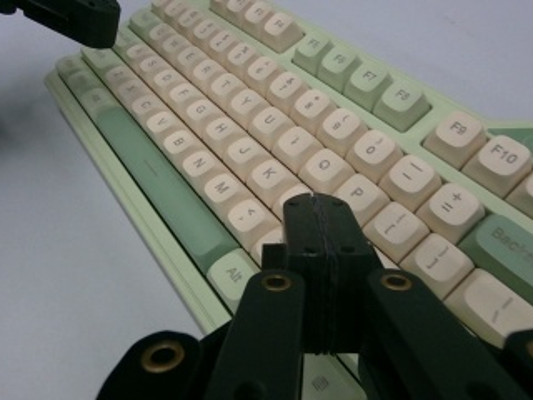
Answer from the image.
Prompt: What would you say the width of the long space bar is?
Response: 0.7 inches.

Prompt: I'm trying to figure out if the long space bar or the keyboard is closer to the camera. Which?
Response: The long space bar.

